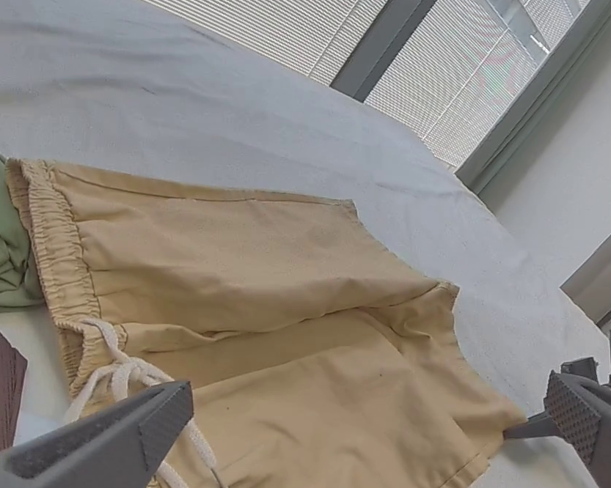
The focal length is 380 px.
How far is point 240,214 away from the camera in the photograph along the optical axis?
0.434 metres

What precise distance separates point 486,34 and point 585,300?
6.147 ft

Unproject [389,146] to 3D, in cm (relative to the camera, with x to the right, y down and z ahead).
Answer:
(26.1, -30.5, 114.0)

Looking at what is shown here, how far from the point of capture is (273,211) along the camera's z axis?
1.572ft

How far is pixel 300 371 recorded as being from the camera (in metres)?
0.313

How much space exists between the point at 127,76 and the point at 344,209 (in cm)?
39.4

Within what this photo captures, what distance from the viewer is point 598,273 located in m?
2.055

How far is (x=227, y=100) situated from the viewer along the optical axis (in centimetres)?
67.5

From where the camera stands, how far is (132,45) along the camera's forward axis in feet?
2.028

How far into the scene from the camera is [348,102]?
1297mm

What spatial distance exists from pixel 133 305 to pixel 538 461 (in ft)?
1.521

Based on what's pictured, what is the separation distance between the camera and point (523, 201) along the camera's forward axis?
1.918m

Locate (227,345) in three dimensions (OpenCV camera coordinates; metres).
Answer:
(-0.059, 0.076, 0.286)

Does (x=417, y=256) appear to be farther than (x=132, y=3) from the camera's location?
No

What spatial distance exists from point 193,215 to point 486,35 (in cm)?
176.2

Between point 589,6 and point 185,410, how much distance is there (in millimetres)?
2422

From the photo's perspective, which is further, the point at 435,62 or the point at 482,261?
the point at 435,62

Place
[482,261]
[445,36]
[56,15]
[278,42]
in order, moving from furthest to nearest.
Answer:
1. [445,36]
2. [278,42]
3. [482,261]
4. [56,15]

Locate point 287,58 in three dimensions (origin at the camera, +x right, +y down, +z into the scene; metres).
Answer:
(-0.084, -0.704, 1.348)

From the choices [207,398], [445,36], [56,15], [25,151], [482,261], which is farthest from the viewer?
[445,36]

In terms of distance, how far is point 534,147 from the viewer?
6.115ft

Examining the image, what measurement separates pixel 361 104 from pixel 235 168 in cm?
106.1

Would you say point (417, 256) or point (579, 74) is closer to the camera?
point (417, 256)
